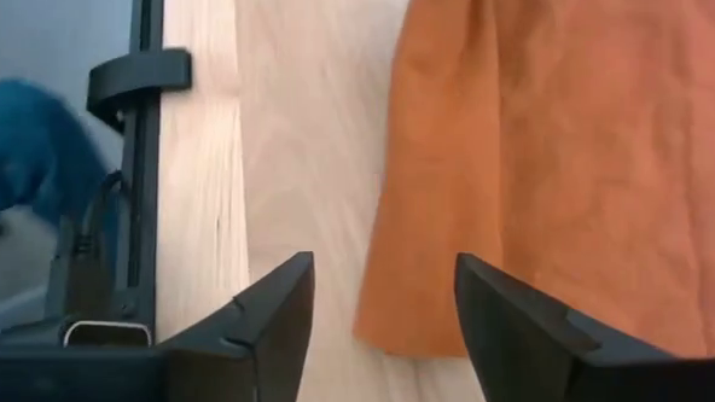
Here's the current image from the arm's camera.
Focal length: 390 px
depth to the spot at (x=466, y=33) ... 0.201 metres.
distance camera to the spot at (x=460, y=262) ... 0.103 metres.
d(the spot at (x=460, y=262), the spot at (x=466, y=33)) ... 0.144 metres.
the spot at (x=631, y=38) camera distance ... 0.208 metres.
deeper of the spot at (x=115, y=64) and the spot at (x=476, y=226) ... The spot at (x=115, y=64).
